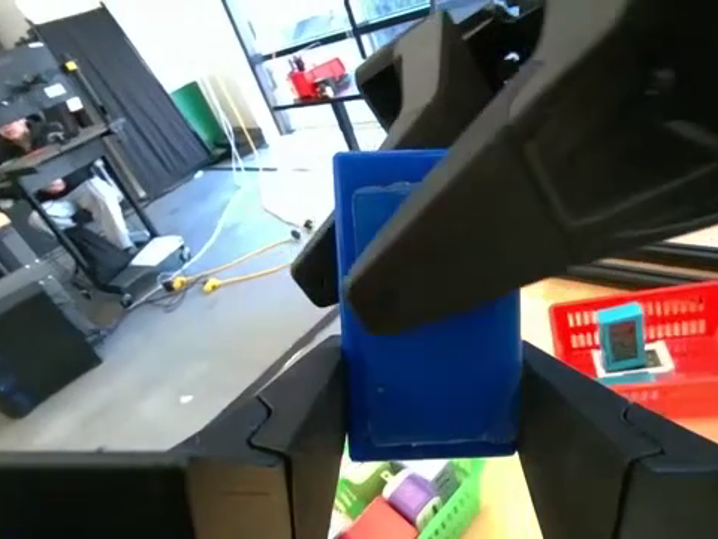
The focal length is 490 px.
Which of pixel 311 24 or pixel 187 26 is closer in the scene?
pixel 311 24

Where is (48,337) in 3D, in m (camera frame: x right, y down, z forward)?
(-1.505, 0.331, 2.394)

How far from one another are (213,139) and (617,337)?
5202mm

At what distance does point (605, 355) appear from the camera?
1.382 feet

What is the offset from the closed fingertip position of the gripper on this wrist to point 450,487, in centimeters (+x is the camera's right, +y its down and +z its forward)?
(5.8, 15.2, 26.7)

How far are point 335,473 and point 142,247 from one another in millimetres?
3610

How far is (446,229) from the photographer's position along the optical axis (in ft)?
0.255

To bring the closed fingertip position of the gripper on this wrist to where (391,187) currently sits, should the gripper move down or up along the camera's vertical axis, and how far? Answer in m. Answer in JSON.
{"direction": "up", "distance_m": 0.035}

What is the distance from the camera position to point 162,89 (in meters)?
4.737

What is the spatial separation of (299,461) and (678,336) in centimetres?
48.3

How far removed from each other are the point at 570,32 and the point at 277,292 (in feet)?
8.227

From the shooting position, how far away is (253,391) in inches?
76.40

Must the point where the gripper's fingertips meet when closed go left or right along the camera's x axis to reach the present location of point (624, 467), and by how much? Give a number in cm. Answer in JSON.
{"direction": "right", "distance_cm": 1.9}

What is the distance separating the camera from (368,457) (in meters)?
0.095

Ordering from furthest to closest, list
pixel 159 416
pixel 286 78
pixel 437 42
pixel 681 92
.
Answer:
pixel 286 78, pixel 159 416, pixel 437 42, pixel 681 92

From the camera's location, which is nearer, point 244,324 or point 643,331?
point 643,331

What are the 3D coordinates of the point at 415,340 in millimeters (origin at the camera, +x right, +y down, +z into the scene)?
(11, 13, 91)

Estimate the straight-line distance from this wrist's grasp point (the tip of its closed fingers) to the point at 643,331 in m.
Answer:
0.374

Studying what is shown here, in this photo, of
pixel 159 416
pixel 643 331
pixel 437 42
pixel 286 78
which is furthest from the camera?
pixel 286 78

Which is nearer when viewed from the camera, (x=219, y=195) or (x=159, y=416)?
(x=159, y=416)

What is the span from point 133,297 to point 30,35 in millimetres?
2673

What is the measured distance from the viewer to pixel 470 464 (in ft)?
1.170

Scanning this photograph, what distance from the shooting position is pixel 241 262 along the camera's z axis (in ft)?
9.720

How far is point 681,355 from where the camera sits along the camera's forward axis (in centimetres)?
42.1

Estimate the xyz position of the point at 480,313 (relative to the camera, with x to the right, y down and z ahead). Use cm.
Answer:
(2.3, 0.8, 9.0)

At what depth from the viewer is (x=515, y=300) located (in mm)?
92

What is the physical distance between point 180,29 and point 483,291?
17.737ft
